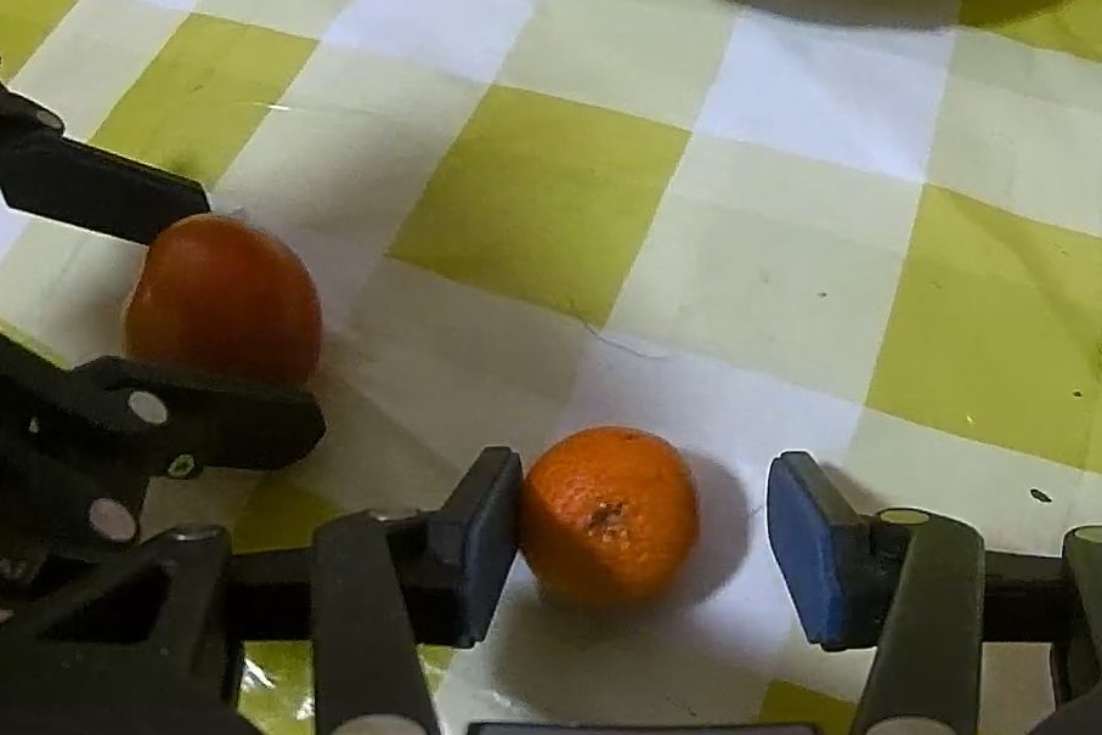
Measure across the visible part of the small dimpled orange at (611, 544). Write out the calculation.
Actual size ~ 2.9 cm
Endpoints: (611, 427), (611, 609)
Size in the image = 609 - 427 = 182 px
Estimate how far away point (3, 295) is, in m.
0.206
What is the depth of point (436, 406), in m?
0.186
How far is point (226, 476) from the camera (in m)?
0.179
